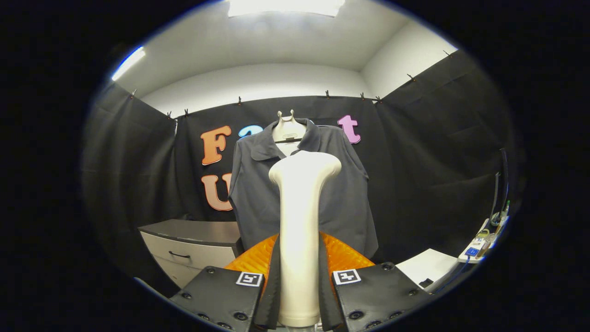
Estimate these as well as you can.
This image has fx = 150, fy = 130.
> please estimate depth for the cream-white garment steamer seen at [300, 221]
Measure in mm. No need to be exact.
118 mm.
> What distance is the dark grey short-sleeved polo shirt seen at [343, 198] from the camera at (mm)? No need to be exact.
464 mm.
> What's the range from the camera to the spot at pixel [310, 100] (mm)? No need to be exact.
1251 mm.
